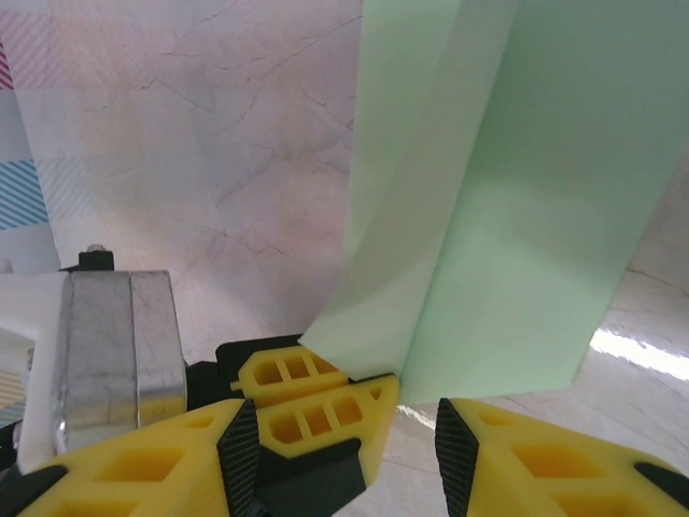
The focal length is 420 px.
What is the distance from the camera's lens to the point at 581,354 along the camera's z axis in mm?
123

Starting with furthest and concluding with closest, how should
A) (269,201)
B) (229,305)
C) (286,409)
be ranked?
(229,305), (269,201), (286,409)

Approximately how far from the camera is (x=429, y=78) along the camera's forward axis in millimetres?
132

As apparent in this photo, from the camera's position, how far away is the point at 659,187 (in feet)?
0.327

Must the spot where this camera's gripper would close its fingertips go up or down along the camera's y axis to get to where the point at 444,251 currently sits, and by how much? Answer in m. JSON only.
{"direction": "up", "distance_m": 0.038}

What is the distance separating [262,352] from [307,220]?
63 millimetres

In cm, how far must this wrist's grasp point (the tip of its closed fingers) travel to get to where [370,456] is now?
6.1

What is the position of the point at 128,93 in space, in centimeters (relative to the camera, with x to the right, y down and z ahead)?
(-14.2, -11.2, 28.2)

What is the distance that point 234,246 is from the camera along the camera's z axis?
9.49 inches

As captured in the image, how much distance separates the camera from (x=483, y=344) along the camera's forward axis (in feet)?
0.475

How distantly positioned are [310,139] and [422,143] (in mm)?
58

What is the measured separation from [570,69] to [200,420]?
0.118 meters

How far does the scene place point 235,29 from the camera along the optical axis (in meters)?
0.190

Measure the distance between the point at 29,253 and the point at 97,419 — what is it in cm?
62.8

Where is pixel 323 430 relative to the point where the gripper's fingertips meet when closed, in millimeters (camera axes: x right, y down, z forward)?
(-7, 23, 51)

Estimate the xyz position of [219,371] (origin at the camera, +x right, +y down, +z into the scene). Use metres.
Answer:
(-0.043, 0.040, 0.151)

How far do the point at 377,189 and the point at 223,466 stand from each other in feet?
0.367

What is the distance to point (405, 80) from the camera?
0.138 meters

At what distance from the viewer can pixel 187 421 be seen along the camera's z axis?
0.255 feet

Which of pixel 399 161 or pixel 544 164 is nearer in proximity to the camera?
pixel 544 164

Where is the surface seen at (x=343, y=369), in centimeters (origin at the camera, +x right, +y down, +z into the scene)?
(0.2, 4.2, 16.2)

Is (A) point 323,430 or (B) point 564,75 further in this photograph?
(A) point 323,430

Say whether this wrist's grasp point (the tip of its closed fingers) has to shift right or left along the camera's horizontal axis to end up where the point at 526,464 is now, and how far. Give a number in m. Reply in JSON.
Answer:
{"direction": "right", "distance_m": 0.030}

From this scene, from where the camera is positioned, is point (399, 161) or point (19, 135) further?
point (19, 135)

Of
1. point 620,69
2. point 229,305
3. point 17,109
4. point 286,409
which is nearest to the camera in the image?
point 620,69

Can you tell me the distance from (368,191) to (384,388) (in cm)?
7.6

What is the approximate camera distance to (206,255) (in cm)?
26.8
